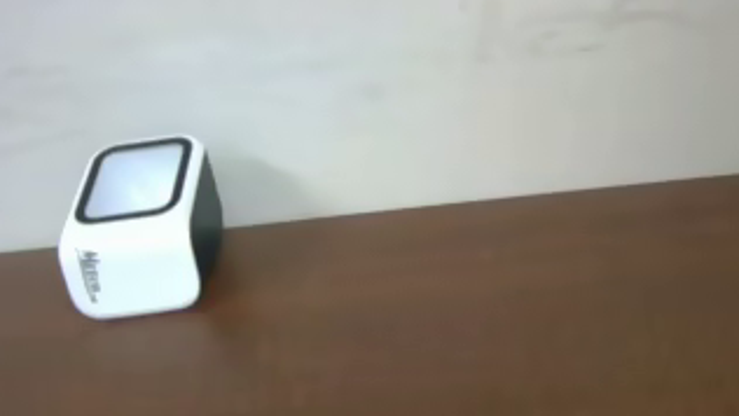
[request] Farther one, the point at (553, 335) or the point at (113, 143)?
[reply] the point at (113, 143)
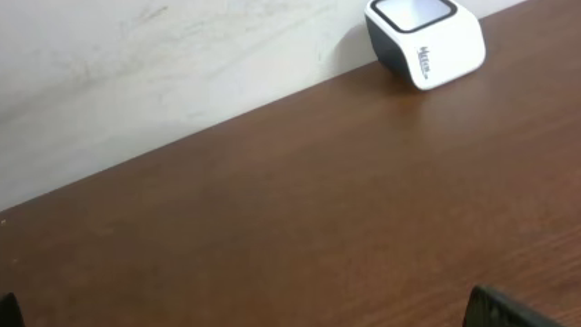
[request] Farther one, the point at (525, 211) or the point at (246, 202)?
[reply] the point at (246, 202)
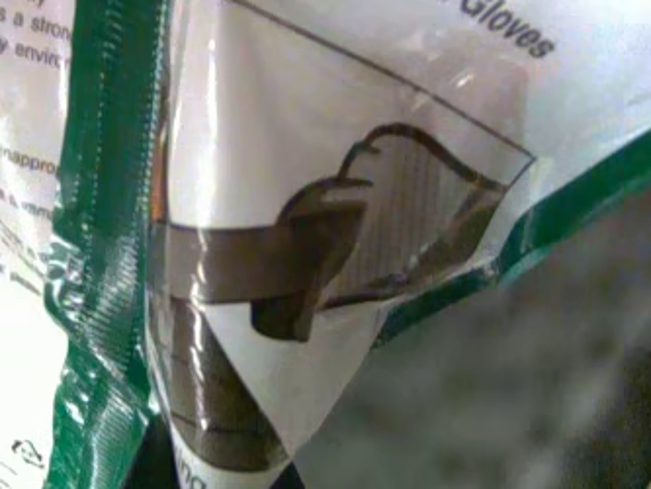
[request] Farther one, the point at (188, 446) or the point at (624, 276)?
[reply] the point at (624, 276)
